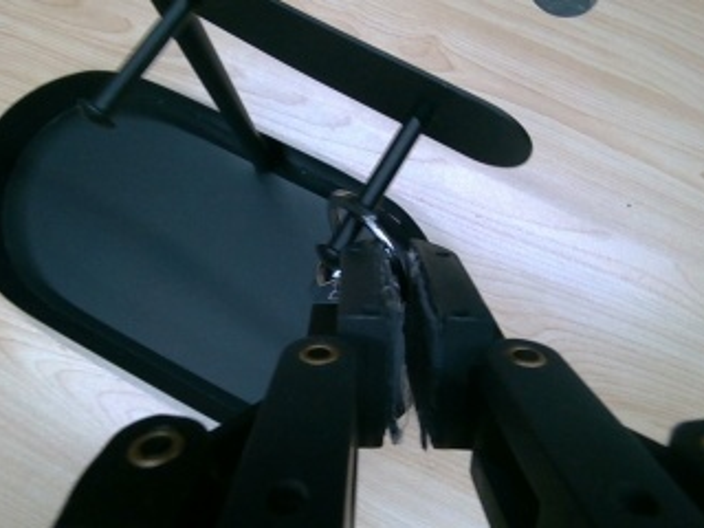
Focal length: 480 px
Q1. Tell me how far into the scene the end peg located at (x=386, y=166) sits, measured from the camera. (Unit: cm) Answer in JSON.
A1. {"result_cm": 10.6}

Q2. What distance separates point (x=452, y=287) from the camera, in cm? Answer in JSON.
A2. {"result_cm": 8.7}

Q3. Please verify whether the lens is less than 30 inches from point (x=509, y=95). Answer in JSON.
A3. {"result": true}

